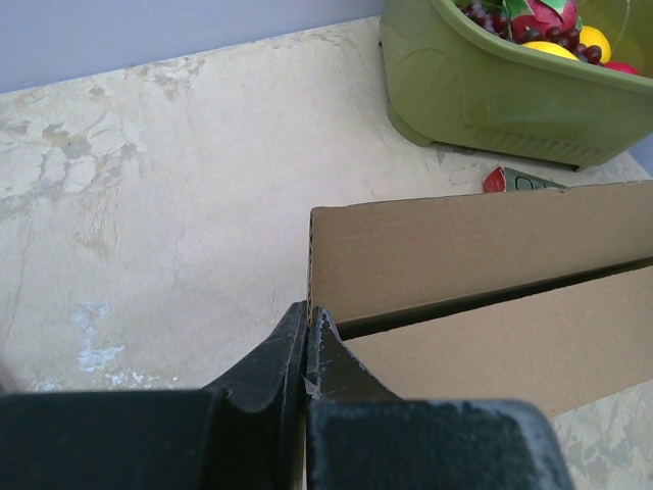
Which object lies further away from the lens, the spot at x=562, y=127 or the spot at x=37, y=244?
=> The spot at x=562, y=127.
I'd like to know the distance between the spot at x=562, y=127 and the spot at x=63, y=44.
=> About 21.2 in.
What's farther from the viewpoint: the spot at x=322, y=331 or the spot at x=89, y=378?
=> The spot at x=89, y=378.
